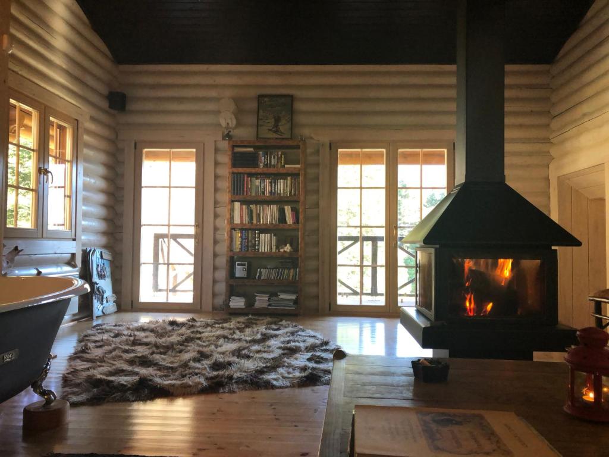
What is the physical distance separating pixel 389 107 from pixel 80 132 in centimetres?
376

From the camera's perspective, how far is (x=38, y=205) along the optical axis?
14.7 ft

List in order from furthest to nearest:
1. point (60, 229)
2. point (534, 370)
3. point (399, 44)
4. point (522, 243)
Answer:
point (399, 44) → point (60, 229) → point (522, 243) → point (534, 370)

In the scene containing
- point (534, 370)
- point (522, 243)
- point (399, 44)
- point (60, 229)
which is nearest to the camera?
point (534, 370)

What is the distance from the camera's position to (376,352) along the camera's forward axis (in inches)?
153

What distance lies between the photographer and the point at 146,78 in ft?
20.3

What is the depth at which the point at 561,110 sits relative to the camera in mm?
5598

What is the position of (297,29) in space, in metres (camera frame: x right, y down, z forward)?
(-0.08, -2.45, 5.68)

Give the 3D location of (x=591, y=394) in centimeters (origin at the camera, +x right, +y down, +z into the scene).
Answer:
(83, 48, 133)

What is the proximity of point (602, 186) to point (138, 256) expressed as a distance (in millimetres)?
5636

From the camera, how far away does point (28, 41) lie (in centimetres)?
433

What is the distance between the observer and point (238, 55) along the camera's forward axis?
6039mm

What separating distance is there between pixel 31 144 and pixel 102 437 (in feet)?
10.9

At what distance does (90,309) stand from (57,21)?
10.4 ft

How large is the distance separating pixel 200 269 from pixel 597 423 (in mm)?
5274

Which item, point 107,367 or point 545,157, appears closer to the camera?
point 107,367

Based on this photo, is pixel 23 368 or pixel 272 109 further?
pixel 272 109

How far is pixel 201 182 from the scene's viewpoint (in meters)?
6.12

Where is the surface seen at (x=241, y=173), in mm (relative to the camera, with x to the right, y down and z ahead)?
(-817, -709, 5949)

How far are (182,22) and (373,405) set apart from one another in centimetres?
553

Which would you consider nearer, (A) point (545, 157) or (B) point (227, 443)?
(B) point (227, 443)

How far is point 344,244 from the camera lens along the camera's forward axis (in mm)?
6035

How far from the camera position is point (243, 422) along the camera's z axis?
239 cm
